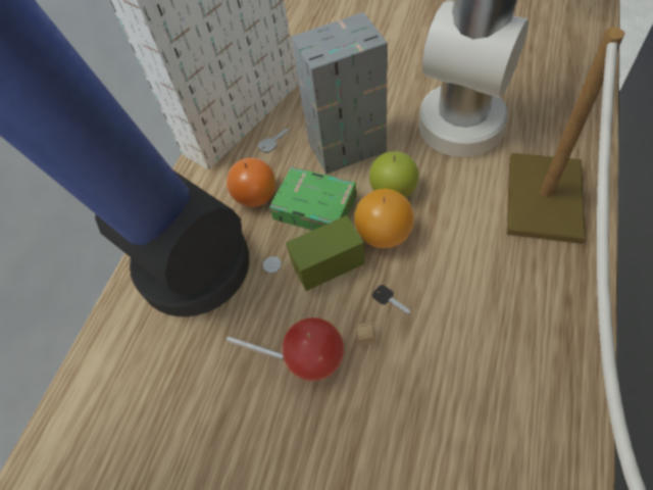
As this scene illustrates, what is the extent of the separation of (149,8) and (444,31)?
0.328m

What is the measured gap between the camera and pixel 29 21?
329mm

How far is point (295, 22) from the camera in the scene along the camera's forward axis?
91.7 centimetres

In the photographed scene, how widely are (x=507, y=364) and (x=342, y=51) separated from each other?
0.389 metres

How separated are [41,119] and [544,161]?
582 mm

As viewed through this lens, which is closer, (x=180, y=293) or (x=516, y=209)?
(x=180, y=293)

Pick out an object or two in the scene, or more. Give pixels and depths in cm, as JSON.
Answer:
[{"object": "block", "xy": [327, 252], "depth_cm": 59.9}, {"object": "key", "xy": [270, 142], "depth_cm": 76.5}]

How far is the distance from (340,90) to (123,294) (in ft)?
1.197

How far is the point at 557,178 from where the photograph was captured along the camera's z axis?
2.046ft

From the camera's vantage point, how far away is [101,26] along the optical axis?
106.0cm

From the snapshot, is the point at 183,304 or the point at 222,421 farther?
the point at 183,304

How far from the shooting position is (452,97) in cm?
67.2

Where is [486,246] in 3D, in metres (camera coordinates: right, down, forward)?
(0.196, 0.002, 0.643)

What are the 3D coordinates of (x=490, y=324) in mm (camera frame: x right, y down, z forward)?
(184, 89, 589)

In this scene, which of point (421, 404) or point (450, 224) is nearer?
point (421, 404)

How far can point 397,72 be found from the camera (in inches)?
32.46

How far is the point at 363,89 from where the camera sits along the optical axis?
628 millimetres

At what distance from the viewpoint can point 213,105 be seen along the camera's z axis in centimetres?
69.4
